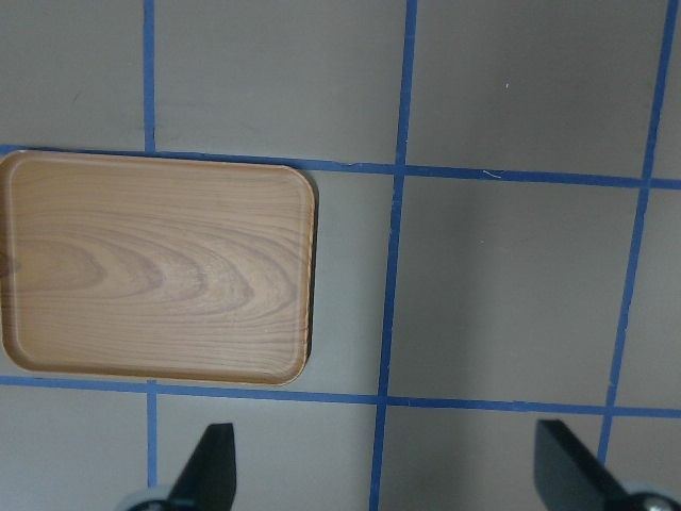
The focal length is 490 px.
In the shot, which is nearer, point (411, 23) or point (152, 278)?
point (411, 23)

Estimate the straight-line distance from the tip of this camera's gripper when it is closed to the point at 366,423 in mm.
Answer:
385

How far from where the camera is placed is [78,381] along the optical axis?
1.699 ft

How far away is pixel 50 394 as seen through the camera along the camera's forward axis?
520mm

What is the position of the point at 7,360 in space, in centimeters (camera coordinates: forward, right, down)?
(51.2, -34.9, 10.7)

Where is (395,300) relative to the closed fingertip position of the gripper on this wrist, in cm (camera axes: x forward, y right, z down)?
(34.5, 4.1, -1.3)

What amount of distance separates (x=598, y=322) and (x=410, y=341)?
195 millimetres

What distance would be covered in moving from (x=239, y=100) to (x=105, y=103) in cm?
12.9

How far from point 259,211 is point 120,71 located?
18.4cm

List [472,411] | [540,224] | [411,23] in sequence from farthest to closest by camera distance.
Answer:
[472,411]
[540,224]
[411,23]

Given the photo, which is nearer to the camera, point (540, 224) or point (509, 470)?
point (540, 224)

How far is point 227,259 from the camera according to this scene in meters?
0.50

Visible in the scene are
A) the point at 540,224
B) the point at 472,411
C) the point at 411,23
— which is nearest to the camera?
the point at 411,23

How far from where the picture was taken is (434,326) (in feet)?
1.67

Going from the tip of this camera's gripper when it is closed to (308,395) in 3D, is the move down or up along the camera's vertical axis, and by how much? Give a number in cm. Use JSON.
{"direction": "down", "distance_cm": 8.8}

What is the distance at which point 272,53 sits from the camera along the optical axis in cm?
46.7

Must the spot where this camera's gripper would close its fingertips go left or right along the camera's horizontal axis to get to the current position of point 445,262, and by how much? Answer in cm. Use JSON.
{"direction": "right", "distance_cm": 9.1}

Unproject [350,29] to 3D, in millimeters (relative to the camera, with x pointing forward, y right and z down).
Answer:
(464, 7, -215)

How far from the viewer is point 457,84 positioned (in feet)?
1.55

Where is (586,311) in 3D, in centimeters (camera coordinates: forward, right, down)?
(50.7, 25.0, 5.5)

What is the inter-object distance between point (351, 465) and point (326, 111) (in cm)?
37.2

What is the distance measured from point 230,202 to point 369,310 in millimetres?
177

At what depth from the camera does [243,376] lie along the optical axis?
0.52 m

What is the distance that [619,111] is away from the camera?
47.6 cm

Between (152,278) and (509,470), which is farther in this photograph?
(509,470)

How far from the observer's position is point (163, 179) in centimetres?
48.4

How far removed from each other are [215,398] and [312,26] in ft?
1.27
